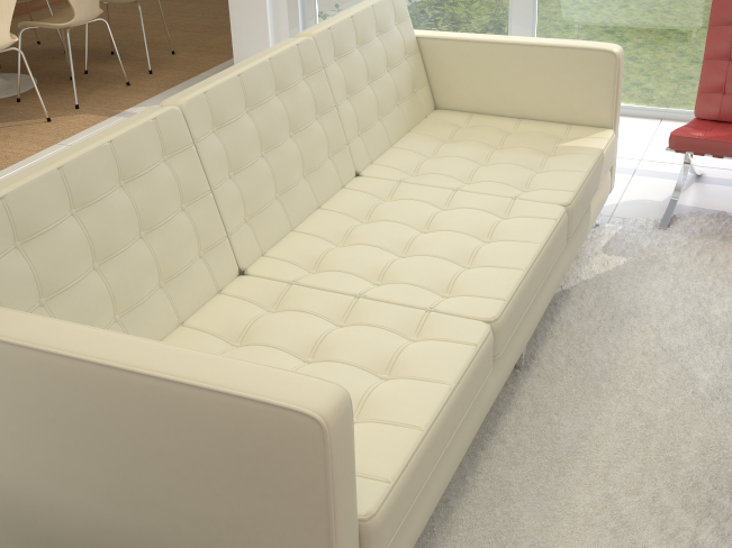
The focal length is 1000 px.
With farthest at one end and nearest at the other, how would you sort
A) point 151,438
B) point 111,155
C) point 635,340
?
point 635,340
point 111,155
point 151,438

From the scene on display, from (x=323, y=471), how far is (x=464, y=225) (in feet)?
4.75

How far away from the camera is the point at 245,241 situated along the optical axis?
2775 mm

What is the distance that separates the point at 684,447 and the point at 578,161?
1143 millimetres

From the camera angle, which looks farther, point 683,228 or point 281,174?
point 683,228

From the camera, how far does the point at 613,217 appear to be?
4.09 m

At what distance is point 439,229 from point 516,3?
2.64 m

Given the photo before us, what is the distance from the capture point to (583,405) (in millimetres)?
2899

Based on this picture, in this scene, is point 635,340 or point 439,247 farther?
point 635,340

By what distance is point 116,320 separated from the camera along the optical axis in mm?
2315

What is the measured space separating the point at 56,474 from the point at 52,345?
0.30 meters

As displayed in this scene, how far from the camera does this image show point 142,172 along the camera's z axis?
243cm

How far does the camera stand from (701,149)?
3.74m

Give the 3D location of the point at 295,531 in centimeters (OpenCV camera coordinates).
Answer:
(-12, 45, 178)

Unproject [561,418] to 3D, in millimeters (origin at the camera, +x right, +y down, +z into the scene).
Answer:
(555, 409, 2848)

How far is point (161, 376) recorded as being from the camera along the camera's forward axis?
175 centimetres

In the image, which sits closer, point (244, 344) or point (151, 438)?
point (151, 438)

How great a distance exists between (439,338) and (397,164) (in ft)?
3.85

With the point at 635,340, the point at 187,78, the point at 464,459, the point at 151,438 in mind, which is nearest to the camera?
the point at 151,438

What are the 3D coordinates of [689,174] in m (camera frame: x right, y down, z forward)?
(1.46, -0.45, 4.48)

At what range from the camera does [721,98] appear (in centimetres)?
410

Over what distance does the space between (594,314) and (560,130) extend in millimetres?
794

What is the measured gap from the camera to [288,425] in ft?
5.48
